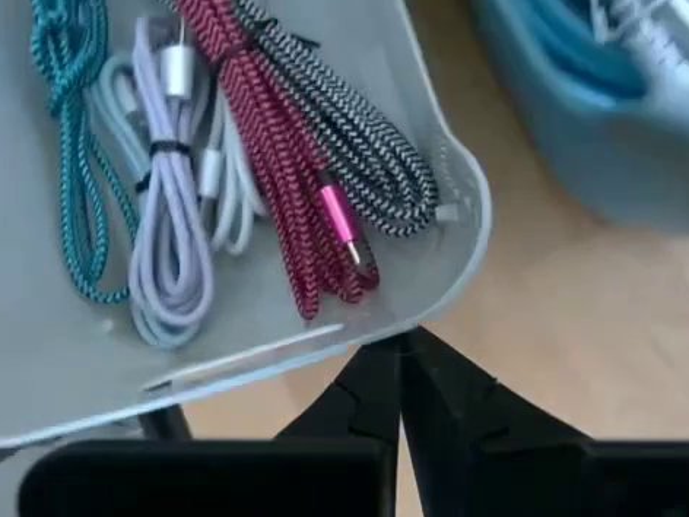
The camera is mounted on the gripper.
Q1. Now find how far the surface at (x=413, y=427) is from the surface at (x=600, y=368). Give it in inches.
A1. Approximately 4.0 in.

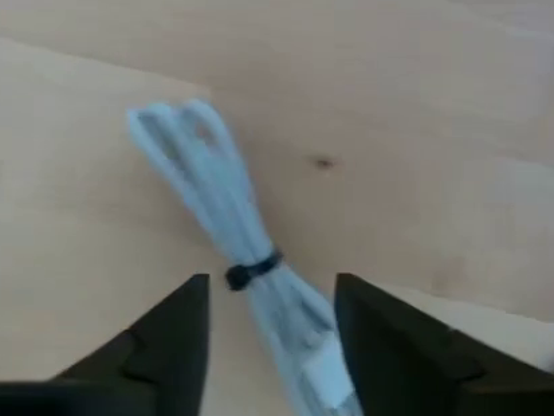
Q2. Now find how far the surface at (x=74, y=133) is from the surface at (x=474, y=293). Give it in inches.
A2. Approximately 5.4 in.

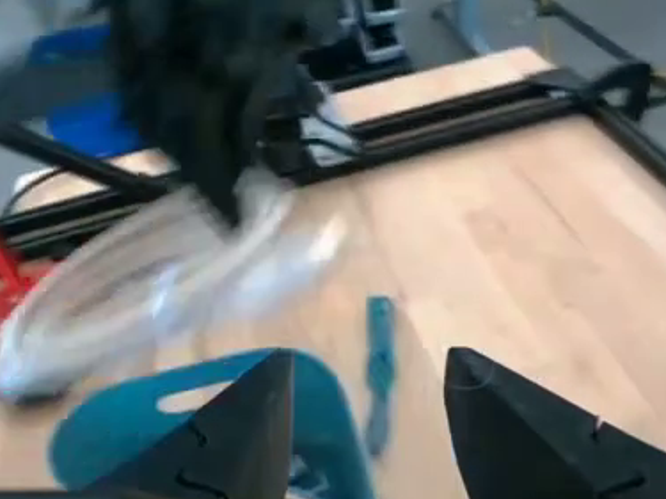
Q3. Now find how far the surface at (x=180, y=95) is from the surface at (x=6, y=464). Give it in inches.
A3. Approximately 15.3 in.

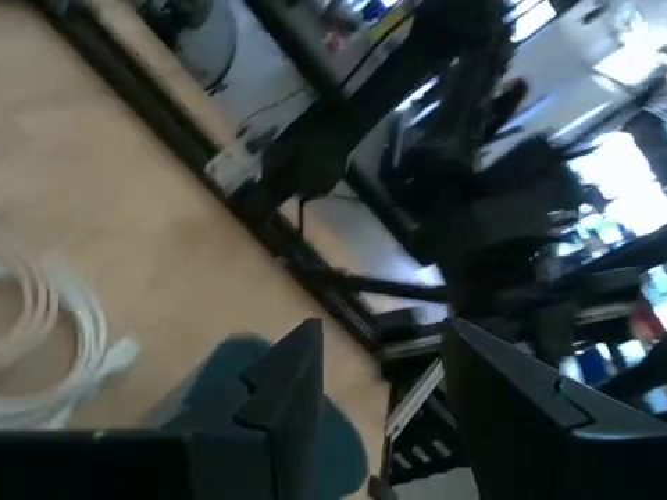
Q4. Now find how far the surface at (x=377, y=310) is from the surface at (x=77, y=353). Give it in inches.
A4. Approximately 19.3 in.

